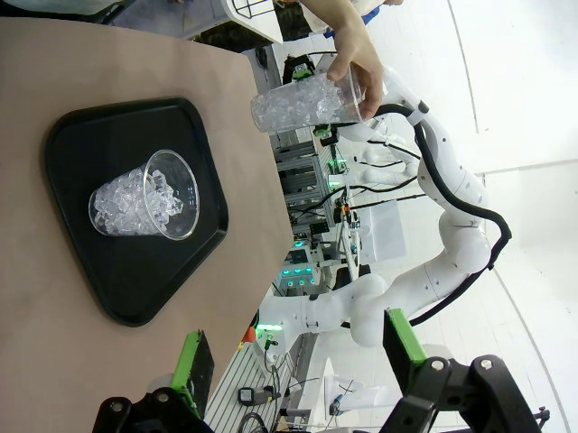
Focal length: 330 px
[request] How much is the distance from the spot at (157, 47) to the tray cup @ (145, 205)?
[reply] Roughly 341 millimetres.
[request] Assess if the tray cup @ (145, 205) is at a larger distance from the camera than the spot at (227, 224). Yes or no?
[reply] No
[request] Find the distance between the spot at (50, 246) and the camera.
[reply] The camera is 263 millimetres from the spot at (50, 246).
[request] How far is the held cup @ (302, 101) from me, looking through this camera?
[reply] It's 409 millimetres away.
